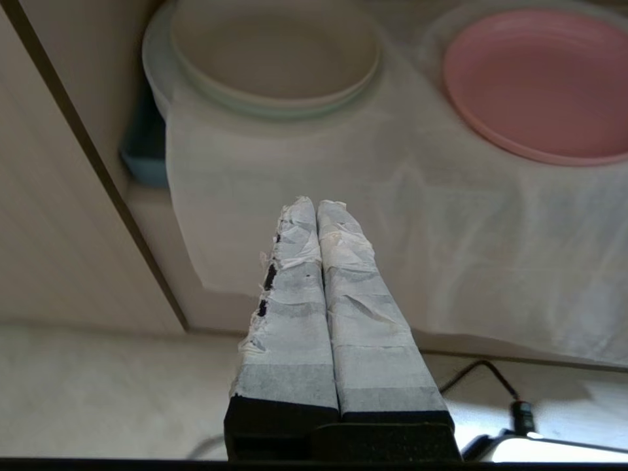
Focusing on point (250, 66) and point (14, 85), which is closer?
point (14, 85)

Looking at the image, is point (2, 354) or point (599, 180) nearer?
point (599, 180)

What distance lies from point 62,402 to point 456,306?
643 millimetres

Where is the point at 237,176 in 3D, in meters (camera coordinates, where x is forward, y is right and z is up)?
(0.372, -0.068, 0.051)

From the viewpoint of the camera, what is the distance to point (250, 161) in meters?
0.367

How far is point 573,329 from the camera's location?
48.2 centimetres

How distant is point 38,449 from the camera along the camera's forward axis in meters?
0.643

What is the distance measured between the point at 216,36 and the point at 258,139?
0.126 meters

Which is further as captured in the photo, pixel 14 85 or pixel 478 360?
pixel 478 360

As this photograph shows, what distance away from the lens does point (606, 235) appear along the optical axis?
1.314ft

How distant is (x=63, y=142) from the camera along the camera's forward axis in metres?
0.298

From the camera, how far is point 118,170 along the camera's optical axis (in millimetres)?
371

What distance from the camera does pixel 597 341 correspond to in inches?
19.29

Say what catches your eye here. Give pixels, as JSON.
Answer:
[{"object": "black cable", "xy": [502, 379]}]

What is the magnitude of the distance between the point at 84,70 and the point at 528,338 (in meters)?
0.515

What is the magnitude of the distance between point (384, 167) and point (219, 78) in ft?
0.551

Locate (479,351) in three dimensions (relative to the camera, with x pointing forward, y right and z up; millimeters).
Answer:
(716, 269, -191)

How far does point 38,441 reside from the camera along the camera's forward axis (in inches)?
25.33
